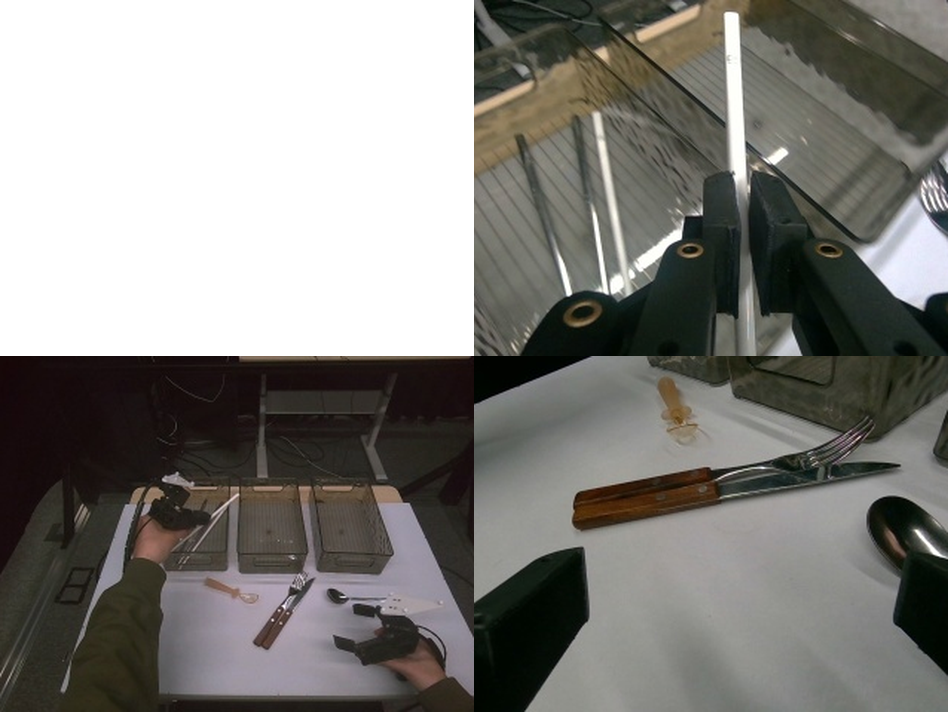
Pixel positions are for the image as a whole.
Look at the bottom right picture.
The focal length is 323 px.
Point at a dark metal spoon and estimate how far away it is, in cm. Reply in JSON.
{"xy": [912, 530], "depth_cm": 14.1}
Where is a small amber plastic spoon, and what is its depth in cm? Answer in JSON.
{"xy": [676, 406], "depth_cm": 30.0}
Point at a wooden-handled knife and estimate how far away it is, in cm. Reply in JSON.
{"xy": [720, 493], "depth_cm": 20.3}
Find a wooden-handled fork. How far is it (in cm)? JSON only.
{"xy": [750, 470], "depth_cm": 20.9}
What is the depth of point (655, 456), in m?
0.258
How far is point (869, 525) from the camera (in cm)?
15.1
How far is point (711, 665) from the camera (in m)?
0.135
